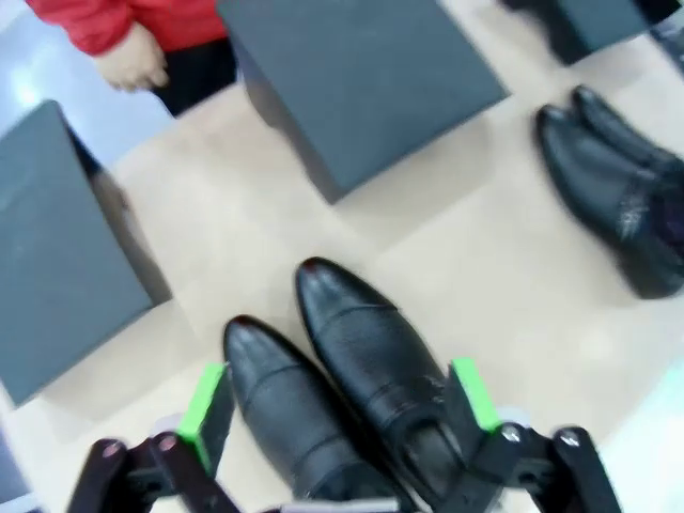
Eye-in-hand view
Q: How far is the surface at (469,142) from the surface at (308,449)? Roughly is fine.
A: 35 cm
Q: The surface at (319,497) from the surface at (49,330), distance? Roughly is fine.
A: 27 cm
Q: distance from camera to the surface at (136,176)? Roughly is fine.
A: 39 cm
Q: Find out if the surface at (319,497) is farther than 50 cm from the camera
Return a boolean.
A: False
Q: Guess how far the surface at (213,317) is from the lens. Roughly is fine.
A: 36 cm
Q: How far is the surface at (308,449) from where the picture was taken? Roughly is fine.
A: 26 cm
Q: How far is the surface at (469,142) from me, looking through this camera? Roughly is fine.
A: 40 cm
